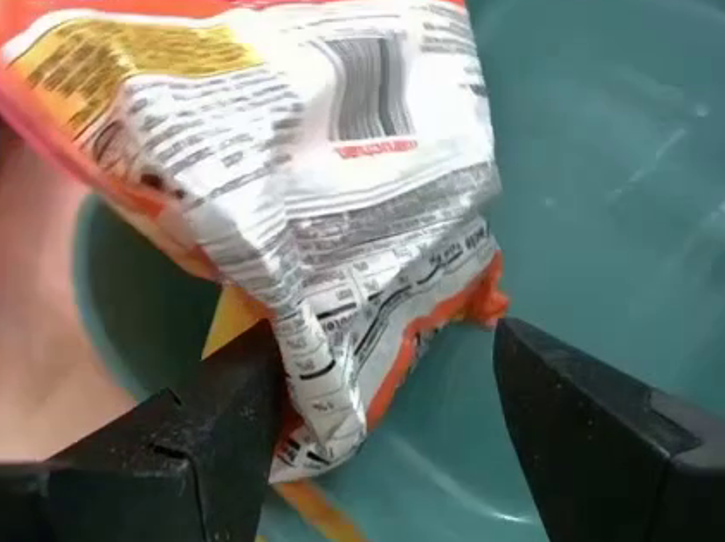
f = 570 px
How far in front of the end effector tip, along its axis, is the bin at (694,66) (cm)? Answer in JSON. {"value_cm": 9.3}
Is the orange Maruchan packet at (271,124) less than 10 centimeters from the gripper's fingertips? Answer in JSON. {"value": true}
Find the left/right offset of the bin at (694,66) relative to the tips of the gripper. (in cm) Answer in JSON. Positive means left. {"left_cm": -9.9}
